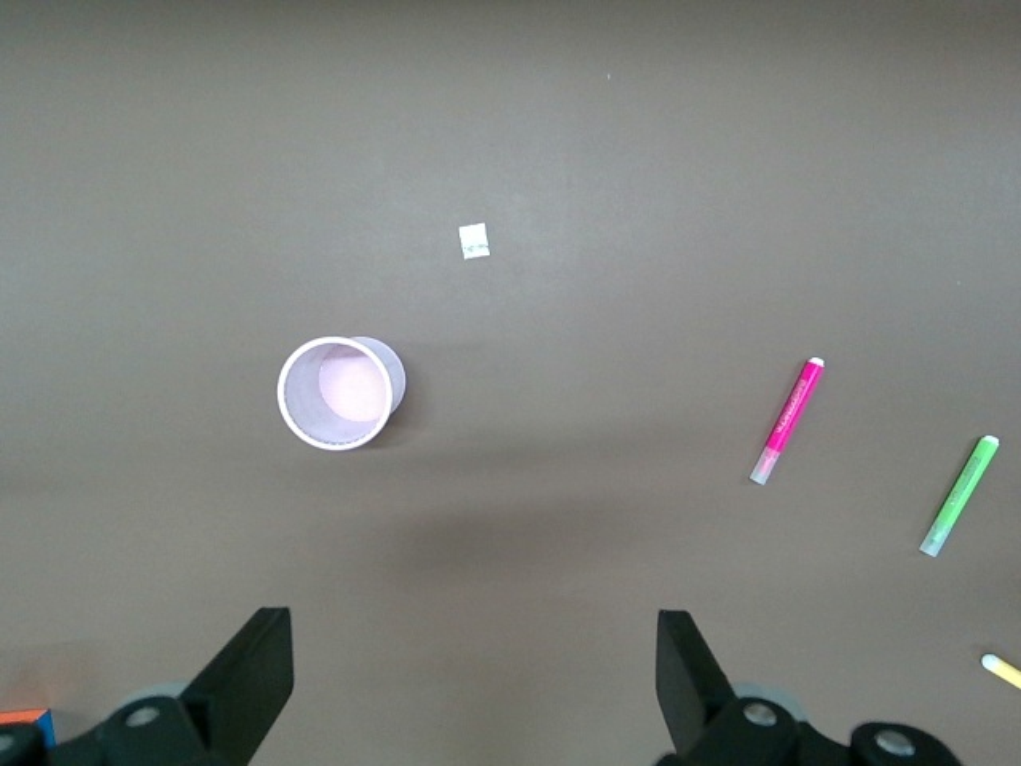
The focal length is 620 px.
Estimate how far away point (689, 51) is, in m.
0.554
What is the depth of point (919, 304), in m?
0.590
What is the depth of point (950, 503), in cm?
61.3
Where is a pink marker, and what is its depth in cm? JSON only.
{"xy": [814, 367], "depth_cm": 58.7}
